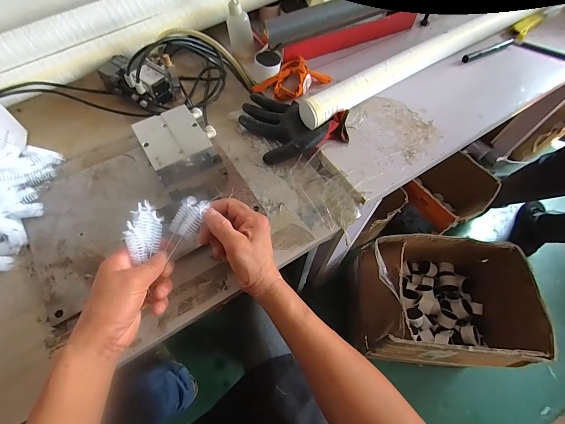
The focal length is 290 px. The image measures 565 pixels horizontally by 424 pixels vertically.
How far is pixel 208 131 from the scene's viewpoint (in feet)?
1.655

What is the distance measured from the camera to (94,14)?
52.7 centimetres

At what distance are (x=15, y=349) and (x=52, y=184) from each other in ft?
0.796

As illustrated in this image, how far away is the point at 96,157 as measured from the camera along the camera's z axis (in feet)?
1.694

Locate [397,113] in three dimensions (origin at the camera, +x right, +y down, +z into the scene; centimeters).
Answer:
(22.3, -19.1, 57.0)

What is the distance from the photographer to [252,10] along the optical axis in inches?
25.83

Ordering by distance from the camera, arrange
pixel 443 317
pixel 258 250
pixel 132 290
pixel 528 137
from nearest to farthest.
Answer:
pixel 132 290 → pixel 258 250 → pixel 443 317 → pixel 528 137

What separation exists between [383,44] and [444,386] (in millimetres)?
1059

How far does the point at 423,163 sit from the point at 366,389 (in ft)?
1.222

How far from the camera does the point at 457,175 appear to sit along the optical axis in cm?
115.6

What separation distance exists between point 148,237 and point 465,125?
58.3 centimetres

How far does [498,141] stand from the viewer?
1.388m

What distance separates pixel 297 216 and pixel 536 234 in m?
1.232

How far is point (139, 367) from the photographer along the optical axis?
2.511 feet

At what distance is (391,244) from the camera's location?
87.6cm

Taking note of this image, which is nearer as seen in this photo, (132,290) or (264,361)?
(132,290)

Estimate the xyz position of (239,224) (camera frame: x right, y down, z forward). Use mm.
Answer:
(-55, 15, 375)

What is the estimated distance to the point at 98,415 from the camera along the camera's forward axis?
301mm

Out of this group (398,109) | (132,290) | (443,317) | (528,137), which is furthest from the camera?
(528,137)

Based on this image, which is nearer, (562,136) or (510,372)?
(510,372)

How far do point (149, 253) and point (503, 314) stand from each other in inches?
40.27

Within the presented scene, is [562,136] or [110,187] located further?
[562,136]

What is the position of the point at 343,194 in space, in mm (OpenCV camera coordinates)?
(100, -28, 478)
